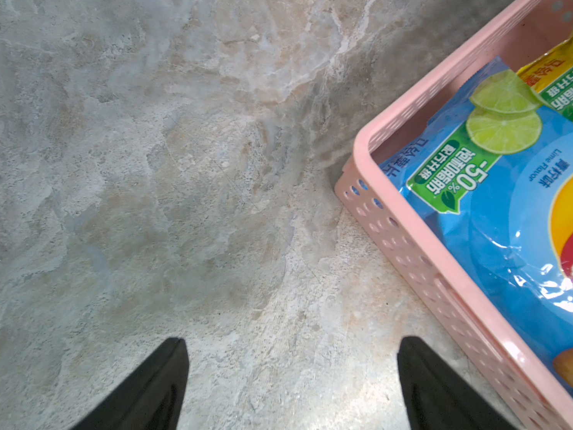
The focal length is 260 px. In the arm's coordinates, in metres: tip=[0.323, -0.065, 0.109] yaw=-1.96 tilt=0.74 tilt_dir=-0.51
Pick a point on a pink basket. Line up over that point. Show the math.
Pink basket: pixel (465, 305)
Going straight down, the gripper lands at: (279, 313)
Gap right in the image ≈ 0.091 m
Gap up in the image ≈ 0.010 m
Image right, in the arm's axes = (cos(yaw), sin(yaw)) = (cos(-1.96), sin(-1.96)) = (-0.379, -0.925)
Image up, in the arm's axes = (-sin(yaw), cos(yaw)) = (0.925, -0.379)
Move = gap right · image right + gap up · image up = 0.091 · (-0.379, -0.925) + 0.010 · (0.925, -0.379) = (-0.025, -0.088) m
New position = tip + move = (0.323, -0.065) + (-0.025, -0.088) = (0.298, -0.153) m
Distance to move = √((-0.025)² + (-0.088)²) = 0.091 m
Already lined up (within 0.02 m)? 0.091 ≥ 0.02, so no
